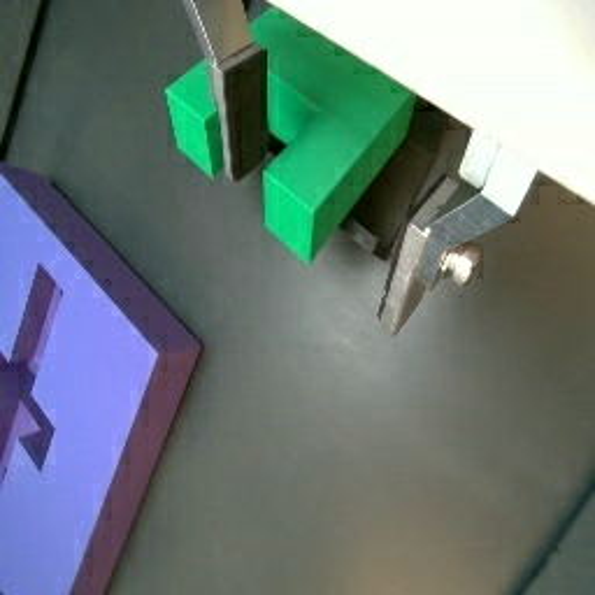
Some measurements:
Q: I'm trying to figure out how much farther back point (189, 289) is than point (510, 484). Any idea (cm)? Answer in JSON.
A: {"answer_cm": 8.8}
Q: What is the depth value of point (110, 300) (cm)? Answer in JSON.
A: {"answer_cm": 26.3}
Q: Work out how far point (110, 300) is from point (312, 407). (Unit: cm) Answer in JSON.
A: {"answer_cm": 15.7}
